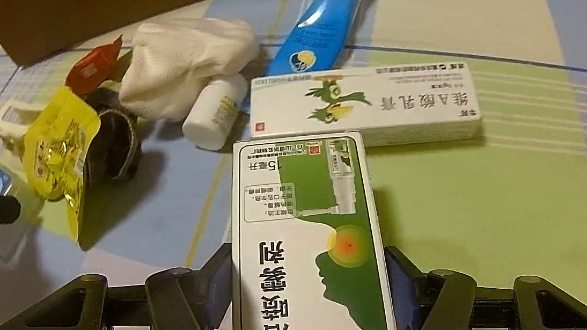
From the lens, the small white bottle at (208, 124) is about 22.7 centimetres away.
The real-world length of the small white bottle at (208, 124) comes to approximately 4.9 centimetres.
